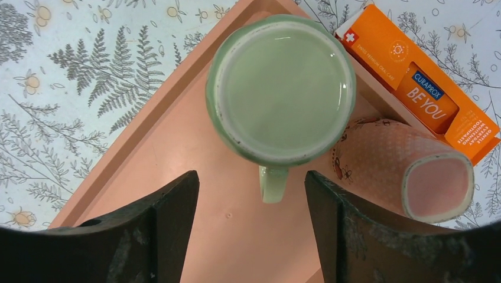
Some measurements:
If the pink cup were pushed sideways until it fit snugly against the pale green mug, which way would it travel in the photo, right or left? left
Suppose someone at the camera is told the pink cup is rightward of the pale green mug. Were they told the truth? yes
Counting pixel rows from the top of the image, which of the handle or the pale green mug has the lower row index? the pale green mug
